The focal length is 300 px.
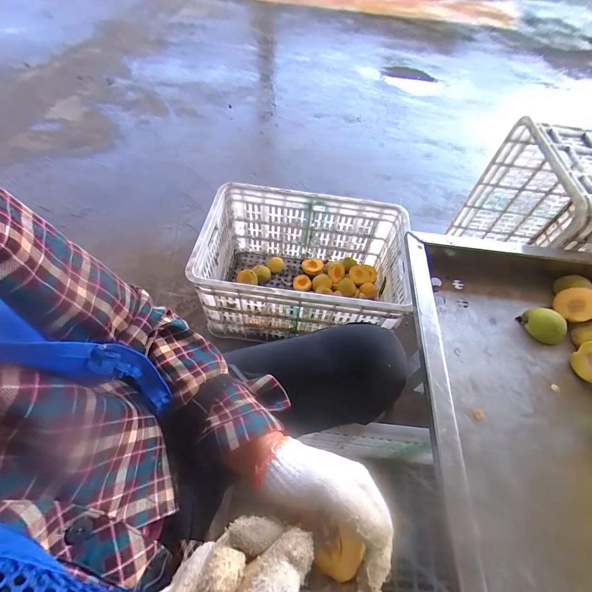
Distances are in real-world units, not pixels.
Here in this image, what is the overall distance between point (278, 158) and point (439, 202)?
754mm

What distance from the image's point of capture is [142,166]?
133.2 centimetres

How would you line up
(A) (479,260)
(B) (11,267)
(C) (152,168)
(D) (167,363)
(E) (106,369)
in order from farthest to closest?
(C) (152,168), (A) (479,260), (D) (167,363), (E) (106,369), (B) (11,267)

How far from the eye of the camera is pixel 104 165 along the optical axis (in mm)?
1292

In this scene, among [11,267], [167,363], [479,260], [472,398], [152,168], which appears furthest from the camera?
[152,168]

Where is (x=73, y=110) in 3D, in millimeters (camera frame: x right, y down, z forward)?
(-1056, -881, 1421)

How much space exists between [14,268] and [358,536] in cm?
29.0

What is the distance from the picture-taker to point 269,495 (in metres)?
0.261

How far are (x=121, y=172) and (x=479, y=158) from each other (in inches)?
64.51

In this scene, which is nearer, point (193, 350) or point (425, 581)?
point (193, 350)

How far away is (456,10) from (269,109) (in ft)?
2.898

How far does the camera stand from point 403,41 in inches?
60.46

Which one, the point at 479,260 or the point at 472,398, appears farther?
the point at 479,260

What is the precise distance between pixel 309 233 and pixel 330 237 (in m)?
0.069

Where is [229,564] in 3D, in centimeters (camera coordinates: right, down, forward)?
(-4.6, 18.5, 20.7)

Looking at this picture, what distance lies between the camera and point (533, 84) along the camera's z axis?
1.834 m

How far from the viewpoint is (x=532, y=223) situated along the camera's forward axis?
87.8cm

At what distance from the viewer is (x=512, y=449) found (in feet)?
1.294

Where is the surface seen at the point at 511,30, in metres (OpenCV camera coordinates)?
(1.108, -1.367, 1.538)

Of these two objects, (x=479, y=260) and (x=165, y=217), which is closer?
(x=479, y=260)

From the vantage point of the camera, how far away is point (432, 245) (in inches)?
20.96

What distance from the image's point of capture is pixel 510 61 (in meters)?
1.694

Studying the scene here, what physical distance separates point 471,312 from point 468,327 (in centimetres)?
3.0
